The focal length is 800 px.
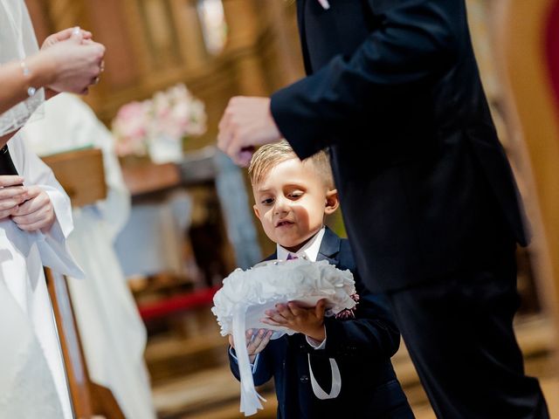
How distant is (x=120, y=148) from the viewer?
6379 millimetres

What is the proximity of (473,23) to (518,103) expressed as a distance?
13.8ft

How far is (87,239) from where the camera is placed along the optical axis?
13.5 ft

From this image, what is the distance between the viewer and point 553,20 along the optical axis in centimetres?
124

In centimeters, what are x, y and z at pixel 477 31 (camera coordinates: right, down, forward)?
(128, -115, 514)

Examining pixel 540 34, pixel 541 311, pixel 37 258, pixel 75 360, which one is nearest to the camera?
pixel 540 34

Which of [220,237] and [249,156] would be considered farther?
[220,237]

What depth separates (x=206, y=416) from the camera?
14.6 ft

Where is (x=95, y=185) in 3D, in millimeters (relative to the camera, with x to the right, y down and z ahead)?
(-773, -101, 3346)

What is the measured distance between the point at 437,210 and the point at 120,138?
5.37 meters

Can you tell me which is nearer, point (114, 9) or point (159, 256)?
point (159, 256)

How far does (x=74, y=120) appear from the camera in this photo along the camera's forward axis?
414 cm

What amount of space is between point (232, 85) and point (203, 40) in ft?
4.25

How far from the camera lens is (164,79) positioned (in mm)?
11500

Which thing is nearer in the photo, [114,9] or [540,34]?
[540,34]

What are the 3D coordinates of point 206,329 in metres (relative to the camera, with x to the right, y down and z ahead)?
(-0.60, 0.98, 6.49)

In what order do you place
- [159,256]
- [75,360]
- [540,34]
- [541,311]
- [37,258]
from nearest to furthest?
[540,34]
[37,258]
[75,360]
[541,311]
[159,256]

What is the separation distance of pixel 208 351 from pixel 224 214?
105cm

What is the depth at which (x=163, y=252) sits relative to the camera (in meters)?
6.55

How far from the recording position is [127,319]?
13.8ft

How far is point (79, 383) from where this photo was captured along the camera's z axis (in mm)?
3379

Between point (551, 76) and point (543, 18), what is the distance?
9 centimetres

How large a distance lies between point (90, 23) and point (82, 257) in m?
8.26
